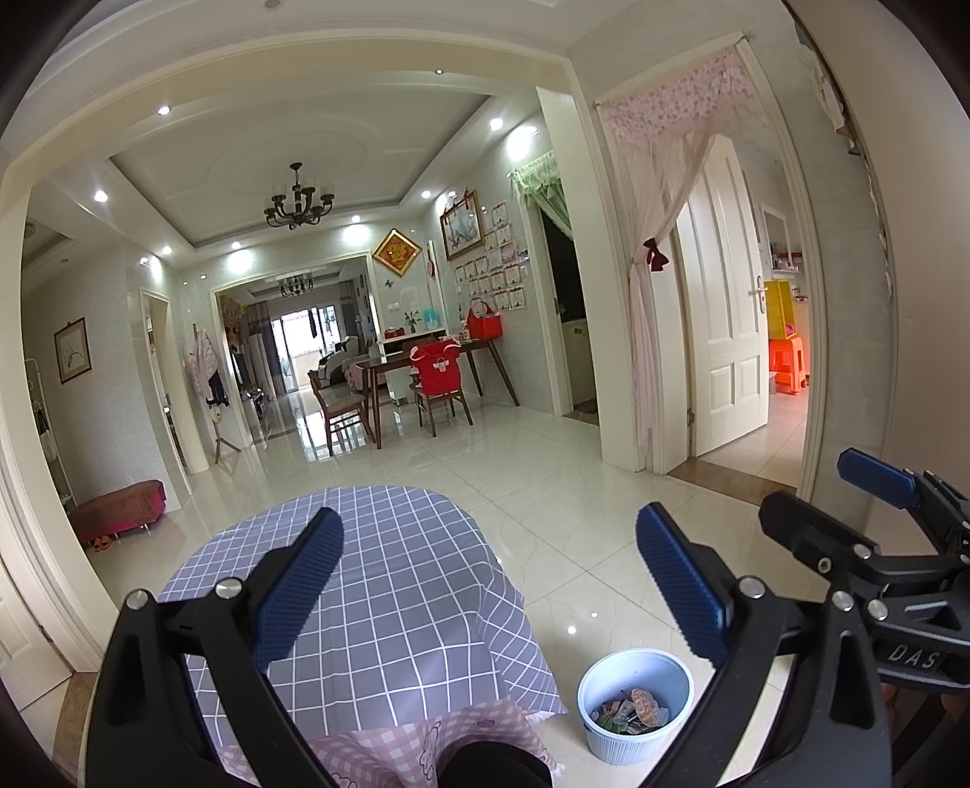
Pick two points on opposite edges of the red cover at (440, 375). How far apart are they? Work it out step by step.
True span ≈ 43.3 cm
Opposite edges: (433, 343), (445, 393)
Span in pixels = √((445 − 433)² + (393 − 343)²) = 51 px
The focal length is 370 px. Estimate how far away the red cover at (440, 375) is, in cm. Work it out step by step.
Depth = focal length × true span / span in pixels = 370 × 43.3 / 51 = 314.1 cm
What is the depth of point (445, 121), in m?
2.320
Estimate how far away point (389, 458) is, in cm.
283.5
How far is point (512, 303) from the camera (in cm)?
324.1
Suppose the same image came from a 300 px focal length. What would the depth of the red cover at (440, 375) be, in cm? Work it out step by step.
Depth = focal length × true span / span in pixels = 300 × 43.3 / 51 = 254.7 cm
